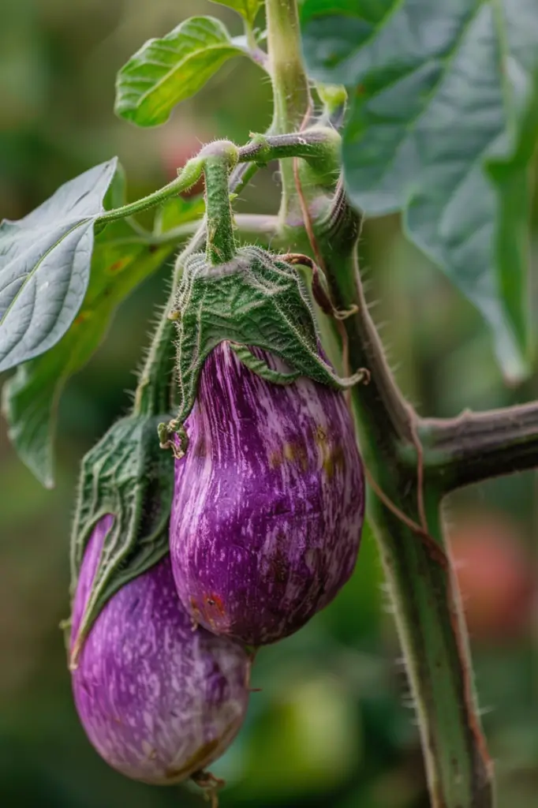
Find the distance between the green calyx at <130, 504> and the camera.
Depth: 54.7 centimeters.
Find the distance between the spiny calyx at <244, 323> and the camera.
Depth: 48.1 centimeters.
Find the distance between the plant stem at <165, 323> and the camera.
Depth: 54.2 centimeters.
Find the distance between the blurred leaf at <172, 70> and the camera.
Depth: 57.8 centimeters.
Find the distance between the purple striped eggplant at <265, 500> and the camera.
Depth: 48.0 centimeters.
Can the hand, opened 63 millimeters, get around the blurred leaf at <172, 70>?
Yes
